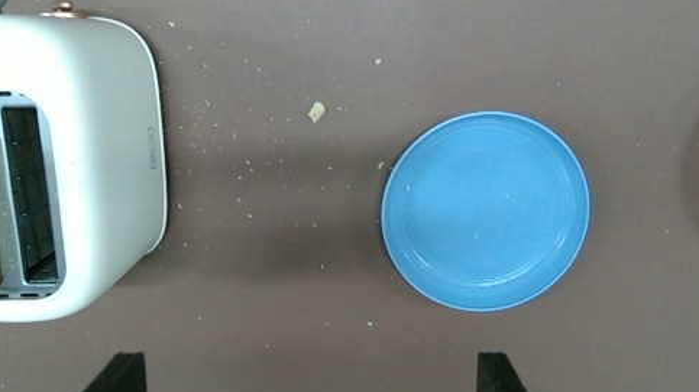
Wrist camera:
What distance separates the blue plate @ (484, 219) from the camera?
55.5 cm

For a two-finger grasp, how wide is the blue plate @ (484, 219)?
19.8 cm

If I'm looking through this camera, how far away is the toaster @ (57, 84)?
37.7 cm

